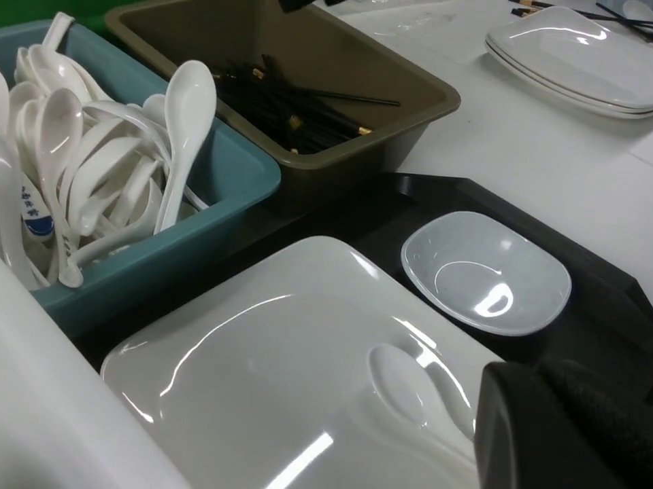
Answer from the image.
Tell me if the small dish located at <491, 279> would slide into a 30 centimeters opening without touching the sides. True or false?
True
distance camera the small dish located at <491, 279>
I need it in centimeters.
51.7 centimeters, roughly.
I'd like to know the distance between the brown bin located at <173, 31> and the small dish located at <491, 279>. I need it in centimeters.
40.8 centimeters or so.
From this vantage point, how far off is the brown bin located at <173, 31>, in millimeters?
Roughly 646 millimeters.
